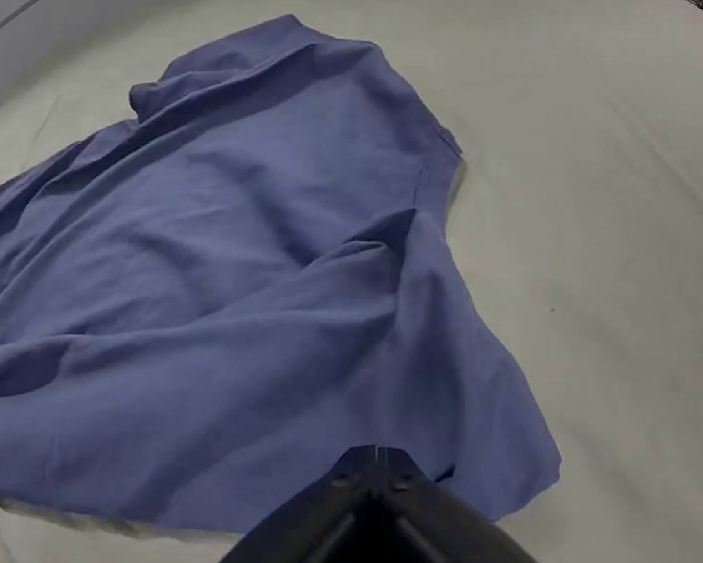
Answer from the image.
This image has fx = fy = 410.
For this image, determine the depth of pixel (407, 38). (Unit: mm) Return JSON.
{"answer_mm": 339}
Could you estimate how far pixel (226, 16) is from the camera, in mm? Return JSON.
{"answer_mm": 467}
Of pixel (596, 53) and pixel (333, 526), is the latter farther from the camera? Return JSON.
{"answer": false}
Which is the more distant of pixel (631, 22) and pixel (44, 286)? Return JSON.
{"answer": "pixel (631, 22)"}
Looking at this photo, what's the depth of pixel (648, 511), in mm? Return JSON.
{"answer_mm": 125}
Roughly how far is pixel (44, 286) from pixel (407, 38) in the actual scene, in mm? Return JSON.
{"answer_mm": 378}
